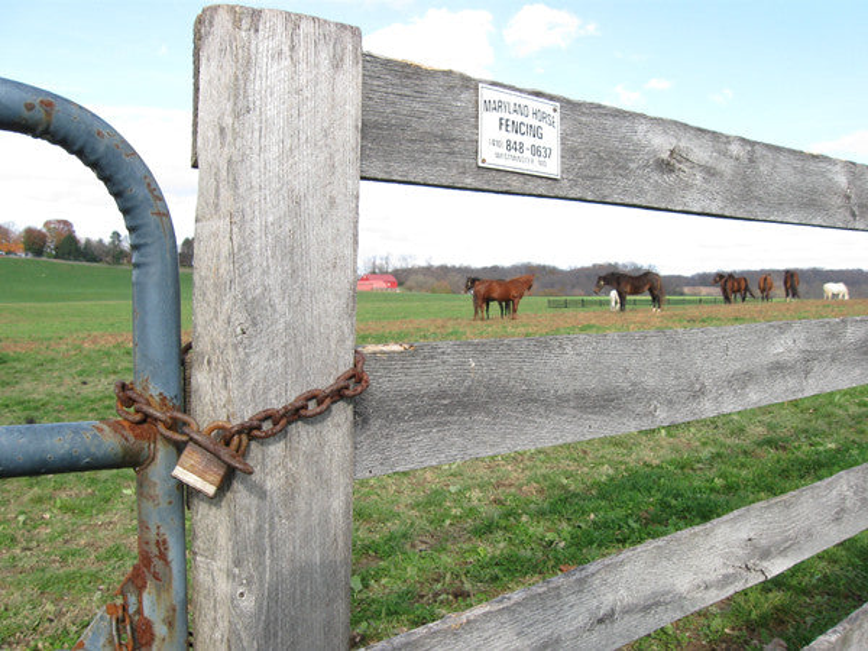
Operator: Grasp planning: width of the brass padlock at pixel (209, 460), in mm?
Robot: 52
Operator: Who's closer to the camera, the brass padlock at pixel (209, 460) or the white sign at pixel (518, 132)?
Robot: brass padlock
Operator: Does the white sign at pixel (518, 132) fit in 300 mm of space side to side?
Robot: yes
